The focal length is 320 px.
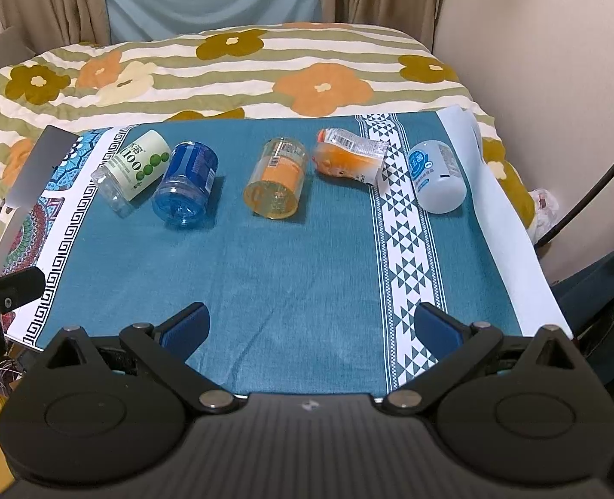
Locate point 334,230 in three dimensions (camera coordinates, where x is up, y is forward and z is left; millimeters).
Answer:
(22, 361, -31)

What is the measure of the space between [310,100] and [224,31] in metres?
0.666

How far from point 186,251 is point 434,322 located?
0.977 ft

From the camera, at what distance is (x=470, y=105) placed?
72.8 cm

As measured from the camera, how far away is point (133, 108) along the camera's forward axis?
821 mm

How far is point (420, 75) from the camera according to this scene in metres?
0.863

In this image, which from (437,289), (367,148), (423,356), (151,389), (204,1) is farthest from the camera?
(204,1)

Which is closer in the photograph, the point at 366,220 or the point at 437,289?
the point at 437,289

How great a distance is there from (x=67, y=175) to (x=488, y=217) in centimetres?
62.3

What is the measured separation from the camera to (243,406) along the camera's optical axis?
0.190 ft

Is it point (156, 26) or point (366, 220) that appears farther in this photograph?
point (156, 26)

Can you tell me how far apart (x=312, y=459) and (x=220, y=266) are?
30.9cm

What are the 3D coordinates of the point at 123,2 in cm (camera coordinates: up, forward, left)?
(125.0, 106.8, 95.4)

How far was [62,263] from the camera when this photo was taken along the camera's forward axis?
13.17 inches

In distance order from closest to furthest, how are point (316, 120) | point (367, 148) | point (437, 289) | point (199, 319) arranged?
point (199, 319) → point (437, 289) → point (367, 148) → point (316, 120)

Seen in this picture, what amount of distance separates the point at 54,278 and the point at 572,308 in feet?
2.271

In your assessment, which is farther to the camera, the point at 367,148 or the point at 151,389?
the point at 367,148

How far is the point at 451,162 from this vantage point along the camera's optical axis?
1.113ft

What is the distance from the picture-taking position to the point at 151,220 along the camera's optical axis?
0.370 m

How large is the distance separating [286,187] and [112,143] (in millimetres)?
360

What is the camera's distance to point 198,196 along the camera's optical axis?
32.7cm

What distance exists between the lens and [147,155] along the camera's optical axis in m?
0.359

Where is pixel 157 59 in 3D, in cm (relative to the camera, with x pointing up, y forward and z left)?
(70.3, 94.8, 56.2)
